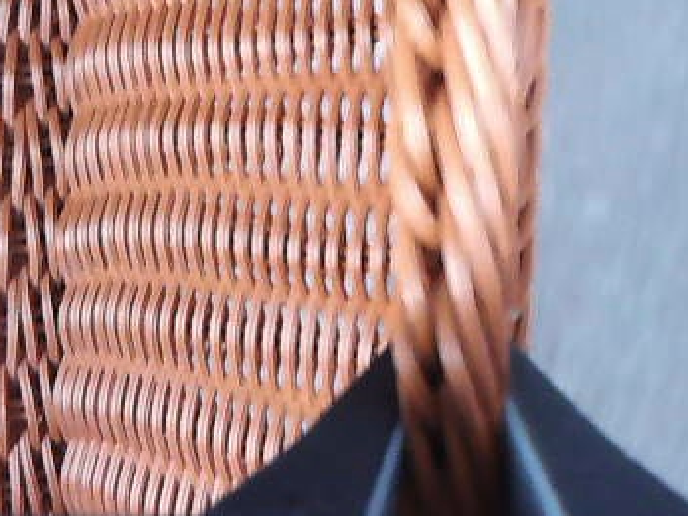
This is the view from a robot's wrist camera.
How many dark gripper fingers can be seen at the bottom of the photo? Two dark gripper fingers can be seen.
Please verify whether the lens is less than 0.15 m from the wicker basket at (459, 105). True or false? true
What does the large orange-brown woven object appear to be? It appears to be a wicker basket.
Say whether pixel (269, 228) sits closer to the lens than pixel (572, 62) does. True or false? true
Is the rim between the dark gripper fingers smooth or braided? The rim is braided.
